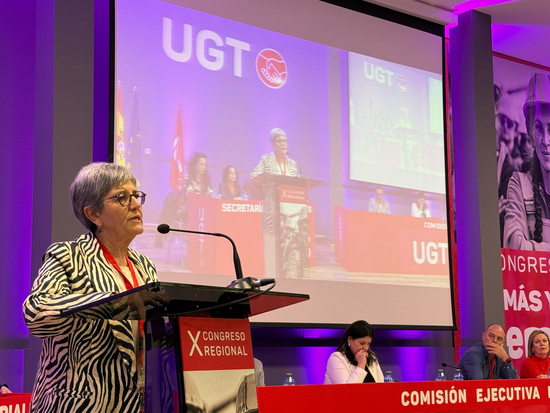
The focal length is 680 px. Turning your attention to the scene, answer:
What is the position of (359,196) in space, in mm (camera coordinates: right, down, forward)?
(733, -86, 5898)

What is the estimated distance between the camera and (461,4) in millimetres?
6742

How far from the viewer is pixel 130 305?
1337 mm

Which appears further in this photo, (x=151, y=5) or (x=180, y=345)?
(x=151, y=5)

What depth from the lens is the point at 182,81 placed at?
5057 millimetres

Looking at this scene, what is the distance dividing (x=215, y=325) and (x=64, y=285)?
339 millimetres

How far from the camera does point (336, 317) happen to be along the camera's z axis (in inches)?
218

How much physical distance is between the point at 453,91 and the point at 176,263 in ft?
12.1

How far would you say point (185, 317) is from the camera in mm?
1422

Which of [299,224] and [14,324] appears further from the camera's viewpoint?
[299,224]

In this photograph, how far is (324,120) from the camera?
578 cm

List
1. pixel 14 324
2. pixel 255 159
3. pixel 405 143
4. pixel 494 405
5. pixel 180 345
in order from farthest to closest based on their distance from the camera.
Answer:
pixel 405 143 → pixel 255 159 → pixel 14 324 → pixel 494 405 → pixel 180 345

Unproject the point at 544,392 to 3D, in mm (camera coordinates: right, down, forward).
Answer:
(1339, 922, 3371)

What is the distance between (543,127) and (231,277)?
4.57m

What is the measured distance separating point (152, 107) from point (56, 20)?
2.85 feet

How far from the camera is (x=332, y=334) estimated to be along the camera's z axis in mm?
5729

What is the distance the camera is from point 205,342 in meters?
1.44

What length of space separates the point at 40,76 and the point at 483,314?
4405 mm

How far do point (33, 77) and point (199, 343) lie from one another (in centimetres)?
384

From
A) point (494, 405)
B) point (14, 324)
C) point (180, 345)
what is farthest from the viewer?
point (14, 324)

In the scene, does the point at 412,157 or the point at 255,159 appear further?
the point at 412,157

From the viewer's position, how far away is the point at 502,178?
7212 millimetres

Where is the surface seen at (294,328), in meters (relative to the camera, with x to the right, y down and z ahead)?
(0.16, 0.96, 5.35)
